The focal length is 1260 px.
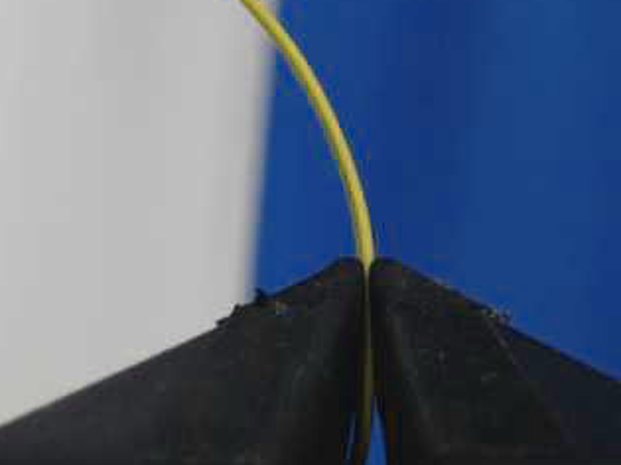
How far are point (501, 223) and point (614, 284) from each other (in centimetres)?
3.2

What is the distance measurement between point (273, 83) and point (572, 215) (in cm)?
8.3

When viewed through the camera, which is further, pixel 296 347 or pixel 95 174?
pixel 95 174

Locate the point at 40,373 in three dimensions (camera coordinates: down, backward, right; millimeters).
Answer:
(33, -297, -63)

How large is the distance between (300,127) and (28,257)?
74mm

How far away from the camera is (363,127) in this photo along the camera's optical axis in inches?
12.57

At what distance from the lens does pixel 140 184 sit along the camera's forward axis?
30.9cm

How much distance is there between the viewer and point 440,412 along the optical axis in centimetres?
8.9

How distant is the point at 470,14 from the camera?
323mm

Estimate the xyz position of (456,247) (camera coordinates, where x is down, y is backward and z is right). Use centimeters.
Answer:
(0.4, -31.5, 3.7)

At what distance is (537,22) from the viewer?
32.0 centimetres

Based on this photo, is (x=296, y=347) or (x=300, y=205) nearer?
(x=296, y=347)

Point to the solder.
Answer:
[278, 36]

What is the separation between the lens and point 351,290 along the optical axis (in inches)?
5.79

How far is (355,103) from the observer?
32.0cm

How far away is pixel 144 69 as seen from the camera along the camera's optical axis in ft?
1.029

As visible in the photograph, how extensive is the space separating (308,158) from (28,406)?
0.299 ft
